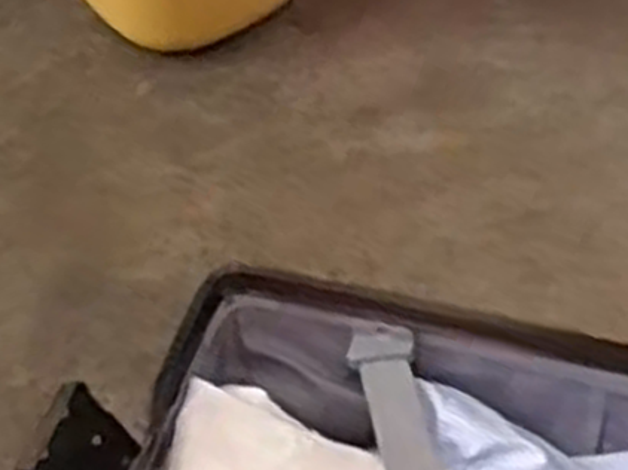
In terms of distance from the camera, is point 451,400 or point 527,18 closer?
point 451,400

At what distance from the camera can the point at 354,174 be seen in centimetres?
78.7

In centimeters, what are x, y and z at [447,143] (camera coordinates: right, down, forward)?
(9.3, -6.4, 79.9)

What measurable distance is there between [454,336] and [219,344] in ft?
0.403

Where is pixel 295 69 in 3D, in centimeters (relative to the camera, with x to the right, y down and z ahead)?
(-1.4, -12.7, 87.0)

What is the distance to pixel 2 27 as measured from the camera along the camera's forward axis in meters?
0.973

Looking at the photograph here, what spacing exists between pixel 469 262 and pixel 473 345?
17.1 cm

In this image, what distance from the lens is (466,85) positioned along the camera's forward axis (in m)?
0.830

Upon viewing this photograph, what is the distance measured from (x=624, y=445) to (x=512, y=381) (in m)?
0.061

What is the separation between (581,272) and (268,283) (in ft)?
0.805

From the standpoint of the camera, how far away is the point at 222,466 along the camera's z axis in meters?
0.542

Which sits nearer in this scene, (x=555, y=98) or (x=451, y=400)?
(x=451, y=400)

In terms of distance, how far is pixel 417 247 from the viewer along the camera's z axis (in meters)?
0.760

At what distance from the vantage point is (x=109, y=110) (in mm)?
856

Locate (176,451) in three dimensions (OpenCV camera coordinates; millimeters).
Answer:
(-65, 100, 551)

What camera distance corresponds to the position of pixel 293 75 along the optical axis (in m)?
0.866

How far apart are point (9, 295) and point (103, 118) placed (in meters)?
0.163

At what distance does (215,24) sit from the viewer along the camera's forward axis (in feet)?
2.914

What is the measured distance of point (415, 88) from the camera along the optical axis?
0.829 meters

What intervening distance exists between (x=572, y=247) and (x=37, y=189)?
37.0 centimetres
